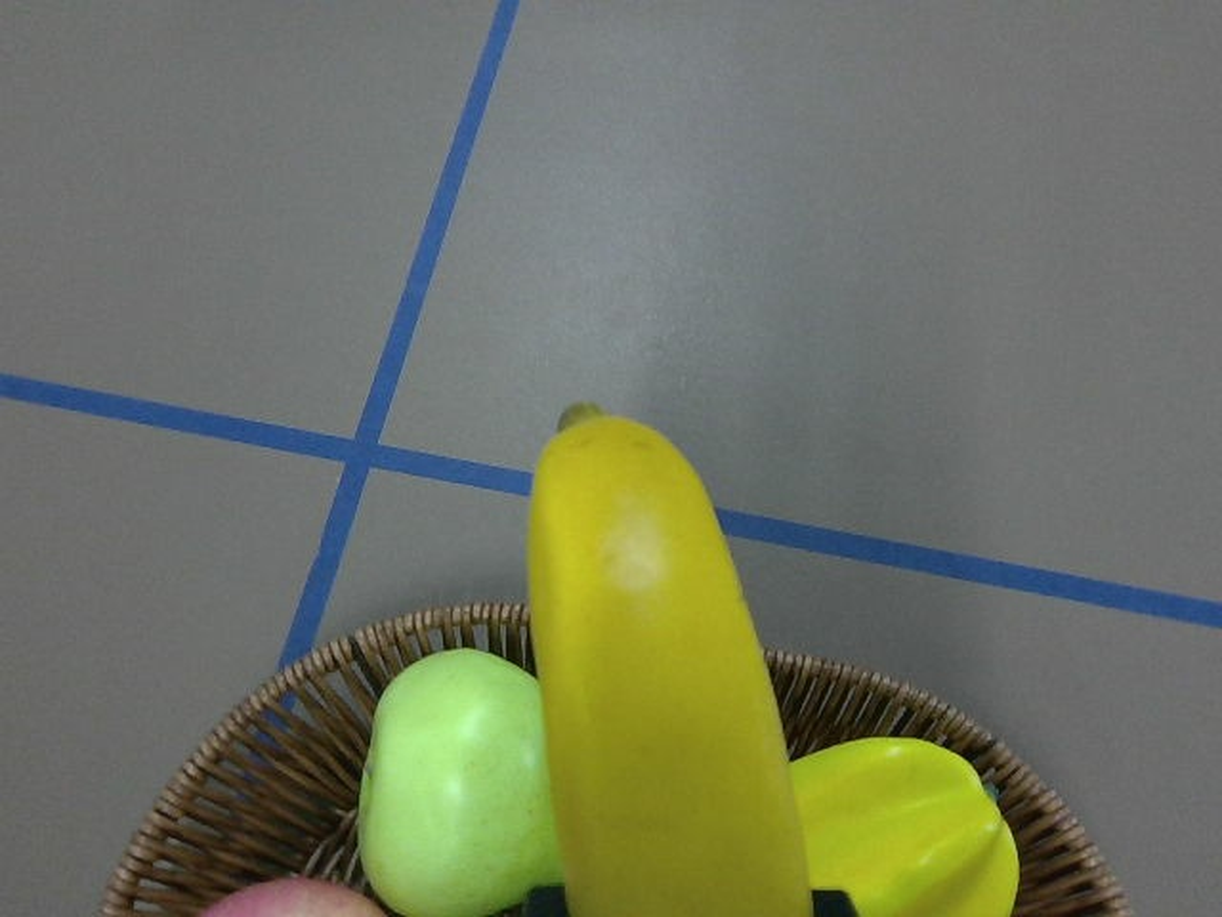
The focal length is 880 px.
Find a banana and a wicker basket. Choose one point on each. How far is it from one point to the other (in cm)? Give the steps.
Banana: pixel (669, 763), depth: about 13.0 cm
Wicker basket: pixel (260, 807), depth: about 28.5 cm
Gap across the image: about 14.0 cm
Depth gap = 28.5 - 13.0 = 15.5 cm
Total distance = sqrt(gap across the image^2 + depth gap^2) = sqrt(14.0^2 + 15.5^2) = 20.9 cm
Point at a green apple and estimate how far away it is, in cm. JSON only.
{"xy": [455, 826], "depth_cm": 24.5}
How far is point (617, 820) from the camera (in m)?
0.131
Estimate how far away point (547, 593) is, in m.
0.147
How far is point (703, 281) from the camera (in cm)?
39.0
